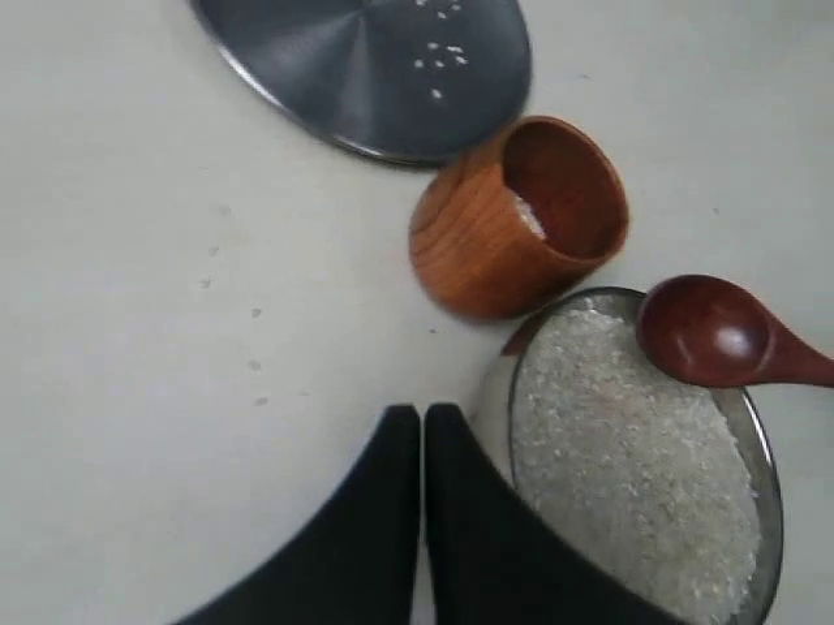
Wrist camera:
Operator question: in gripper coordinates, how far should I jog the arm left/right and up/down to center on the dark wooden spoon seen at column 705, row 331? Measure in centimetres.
right by 10.9 centimetres, then down by 3.2 centimetres
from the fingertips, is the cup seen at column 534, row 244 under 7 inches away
yes
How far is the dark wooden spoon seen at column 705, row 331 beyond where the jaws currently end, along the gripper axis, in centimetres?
12.4 centimetres
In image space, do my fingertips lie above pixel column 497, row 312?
no
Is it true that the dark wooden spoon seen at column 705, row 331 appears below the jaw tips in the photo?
no
